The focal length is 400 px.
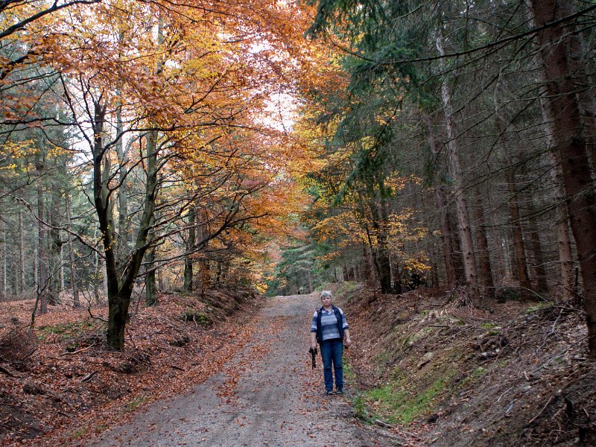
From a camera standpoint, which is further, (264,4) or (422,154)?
(422,154)

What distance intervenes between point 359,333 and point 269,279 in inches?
624

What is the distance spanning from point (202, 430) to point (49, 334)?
27.1 feet

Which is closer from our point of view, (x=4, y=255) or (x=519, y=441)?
(x=519, y=441)

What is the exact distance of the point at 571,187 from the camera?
15.4ft

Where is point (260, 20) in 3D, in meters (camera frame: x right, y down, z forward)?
(-0.71, -3.82, 7.51)

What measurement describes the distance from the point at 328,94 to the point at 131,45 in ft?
18.6

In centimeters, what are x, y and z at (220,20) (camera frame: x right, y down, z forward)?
(-145, -380, 745)

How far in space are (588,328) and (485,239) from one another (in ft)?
31.4

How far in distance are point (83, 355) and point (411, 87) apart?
9917mm

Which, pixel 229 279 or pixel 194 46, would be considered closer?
pixel 194 46

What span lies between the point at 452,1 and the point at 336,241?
46.9 feet

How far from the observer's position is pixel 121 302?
10823mm

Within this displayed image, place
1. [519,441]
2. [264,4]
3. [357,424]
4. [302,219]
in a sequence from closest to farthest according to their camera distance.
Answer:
[519,441], [357,424], [264,4], [302,219]

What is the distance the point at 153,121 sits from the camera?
8055 millimetres

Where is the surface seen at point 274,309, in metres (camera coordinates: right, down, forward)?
(-1.53, 5.55, 25.74)

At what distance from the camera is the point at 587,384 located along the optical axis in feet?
14.1

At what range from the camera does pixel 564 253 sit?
9.04 meters

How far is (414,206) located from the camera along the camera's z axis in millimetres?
16273

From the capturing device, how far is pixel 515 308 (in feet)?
37.2

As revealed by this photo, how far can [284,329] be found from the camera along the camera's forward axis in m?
17.5

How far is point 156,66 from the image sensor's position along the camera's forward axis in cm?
983

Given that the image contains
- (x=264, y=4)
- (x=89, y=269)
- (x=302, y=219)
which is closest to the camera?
(x=264, y=4)
